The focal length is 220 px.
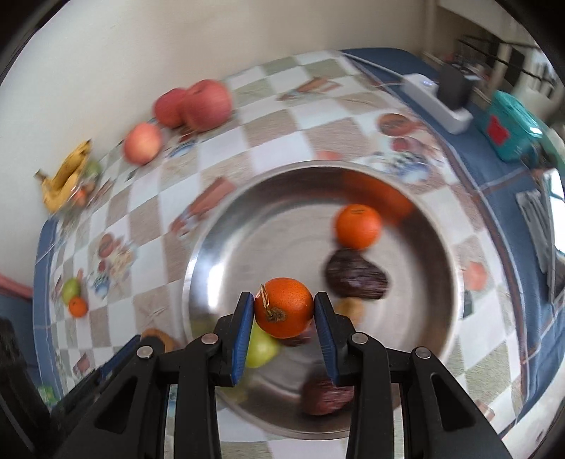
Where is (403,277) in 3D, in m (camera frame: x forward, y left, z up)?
(0.163, -0.104, -0.029)

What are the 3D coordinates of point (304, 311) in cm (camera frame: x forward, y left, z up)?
(11.2, -1.3, -3.7)

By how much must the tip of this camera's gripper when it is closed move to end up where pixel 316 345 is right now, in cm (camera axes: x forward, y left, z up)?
(3.4, -2.8, -4.8)

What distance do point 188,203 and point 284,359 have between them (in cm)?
19.3

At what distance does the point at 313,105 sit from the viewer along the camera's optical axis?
240mm

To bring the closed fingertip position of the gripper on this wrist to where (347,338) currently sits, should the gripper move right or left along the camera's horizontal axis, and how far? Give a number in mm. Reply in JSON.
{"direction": "right", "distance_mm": 25}

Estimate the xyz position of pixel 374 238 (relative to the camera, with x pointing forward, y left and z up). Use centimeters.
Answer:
(15.5, -7.1, 0.4)

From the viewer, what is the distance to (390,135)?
0.659 feet

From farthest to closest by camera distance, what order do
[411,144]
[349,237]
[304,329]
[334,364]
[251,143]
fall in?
1. [251,143]
2. [411,144]
3. [349,237]
4. [304,329]
5. [334,364]

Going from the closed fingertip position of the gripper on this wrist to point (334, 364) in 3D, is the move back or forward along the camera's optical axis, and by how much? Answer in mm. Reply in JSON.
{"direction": "back", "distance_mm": 61}

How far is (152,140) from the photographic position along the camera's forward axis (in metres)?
0.263

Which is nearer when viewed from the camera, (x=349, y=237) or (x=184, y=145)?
(x=349, y=237)

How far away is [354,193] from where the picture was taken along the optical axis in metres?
0.184

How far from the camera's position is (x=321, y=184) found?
18.9cm

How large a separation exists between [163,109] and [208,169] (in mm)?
163

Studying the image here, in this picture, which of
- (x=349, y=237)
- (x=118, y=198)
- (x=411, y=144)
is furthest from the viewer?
(x=118, y=198)

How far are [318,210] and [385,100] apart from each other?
0.635 ft

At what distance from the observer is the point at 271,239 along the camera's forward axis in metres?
0.200

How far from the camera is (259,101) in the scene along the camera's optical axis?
278 millimetres

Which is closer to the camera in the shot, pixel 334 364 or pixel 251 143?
pixel 334 364

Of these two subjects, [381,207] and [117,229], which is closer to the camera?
[381,207]

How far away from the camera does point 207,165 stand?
24.2cm

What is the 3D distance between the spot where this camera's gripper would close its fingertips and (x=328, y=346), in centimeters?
5.3

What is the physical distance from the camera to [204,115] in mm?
241

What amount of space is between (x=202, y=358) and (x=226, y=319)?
0.031 meters

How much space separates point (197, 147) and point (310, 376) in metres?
0.298
